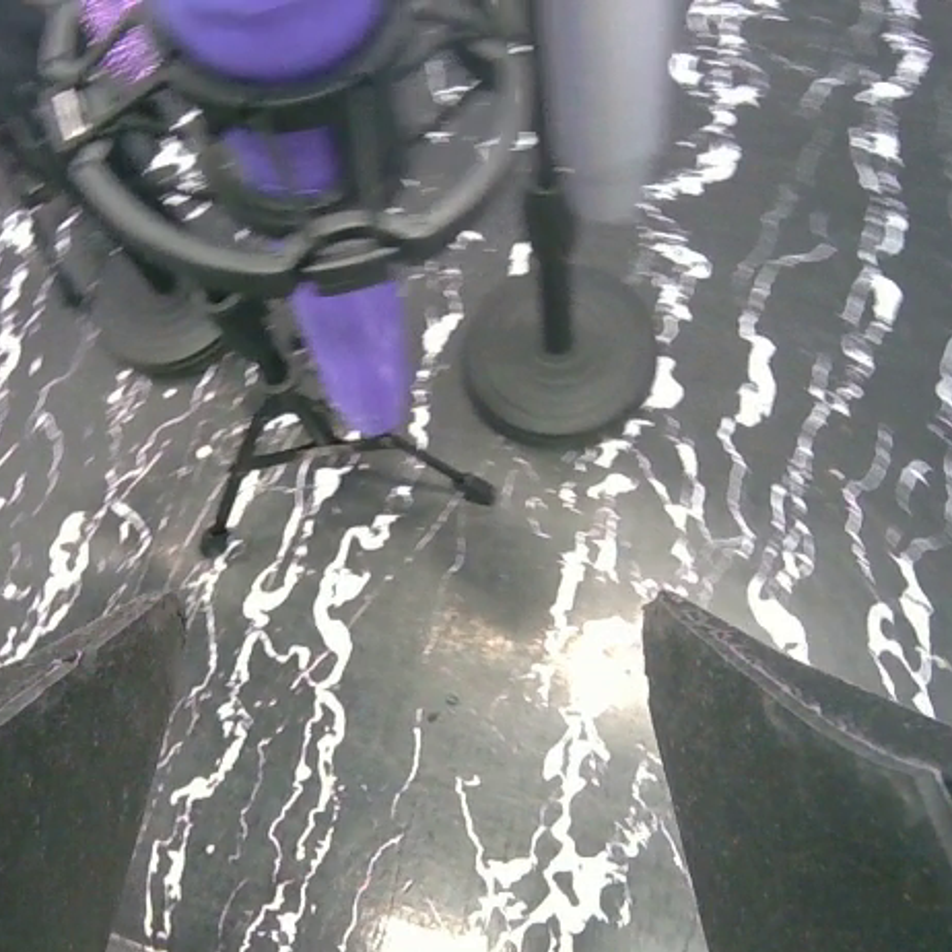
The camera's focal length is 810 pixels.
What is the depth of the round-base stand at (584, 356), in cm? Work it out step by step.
Real size ≈ 10.3 cm
Edge pixels: (464, 356), (656, 356)
Size in pixels = 656 - 464 = 192 px
Depth = focal length * real size / size in pixels = 810 * 10.3 / 192 = 43.5 cm
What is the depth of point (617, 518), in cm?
42.0
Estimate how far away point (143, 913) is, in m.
0.40
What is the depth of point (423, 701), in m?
0.41
